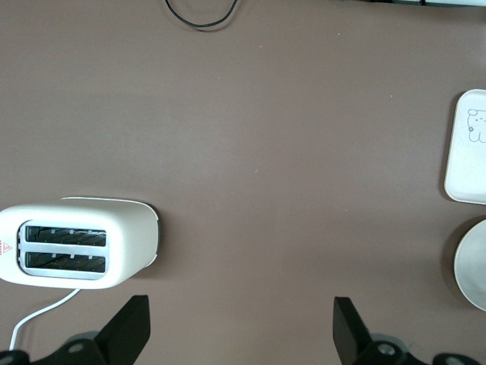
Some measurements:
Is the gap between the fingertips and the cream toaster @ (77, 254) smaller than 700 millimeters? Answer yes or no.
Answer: Yes
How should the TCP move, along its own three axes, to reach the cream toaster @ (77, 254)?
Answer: Left by 279 millimeters, down by 57 millimeters, forward by 322 millimeters
